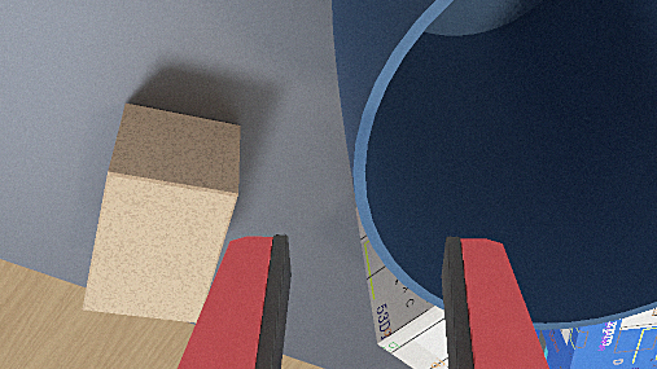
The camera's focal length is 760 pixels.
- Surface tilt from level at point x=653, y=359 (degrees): 0
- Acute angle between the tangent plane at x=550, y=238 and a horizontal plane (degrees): 89
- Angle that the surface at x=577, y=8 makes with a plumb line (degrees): 10
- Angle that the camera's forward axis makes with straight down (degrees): 39
